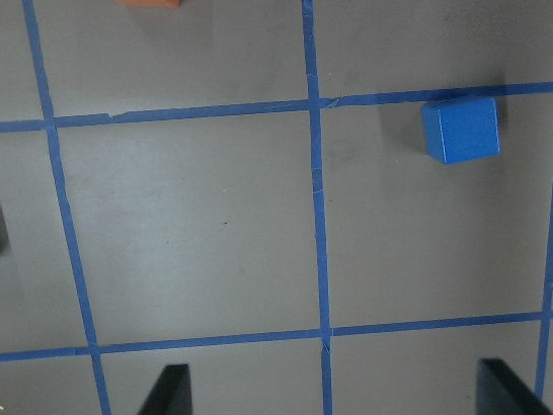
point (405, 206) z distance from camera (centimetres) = 46.0
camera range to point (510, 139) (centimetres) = 44.1
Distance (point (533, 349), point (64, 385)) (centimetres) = 50.8
